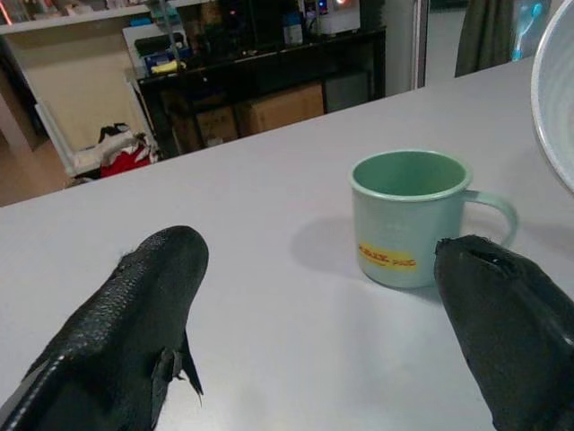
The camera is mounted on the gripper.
Along the camera's viewing axis, the mug at (408, 216) is 22.8 cm out.
The distance from the camera to the surface at (310, 337) is 23.7 cm.
Of the surface at (249, 367) and the surface at (160, 305), the one nearer the lens is the surface at (160, 305).
The camera sees the surface at (538, 61) at a depth of 18.8 cm.
Relative to the camera, the surface at (447, 215) sits at a depth of 22.9 cm.
Looking through the camera, the surface at (151, 390) is about 6.7 cm away.
